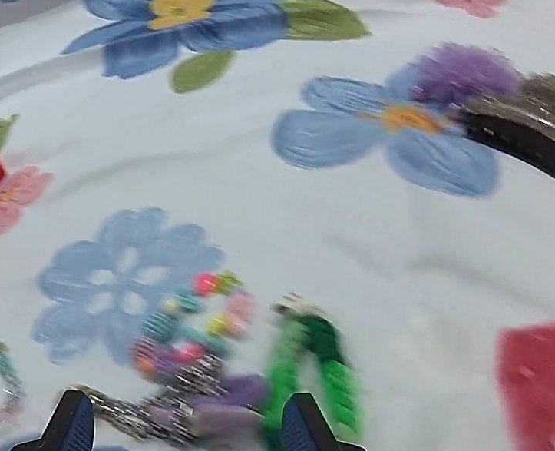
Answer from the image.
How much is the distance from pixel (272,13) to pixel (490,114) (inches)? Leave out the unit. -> 9.8
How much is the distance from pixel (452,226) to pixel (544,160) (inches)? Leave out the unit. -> 3.3
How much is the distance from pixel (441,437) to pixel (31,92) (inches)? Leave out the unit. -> 19.3
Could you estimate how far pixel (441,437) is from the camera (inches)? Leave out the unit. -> 6.1
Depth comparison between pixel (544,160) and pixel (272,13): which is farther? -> pixel (272,13)
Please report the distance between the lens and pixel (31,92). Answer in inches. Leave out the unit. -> 17.7
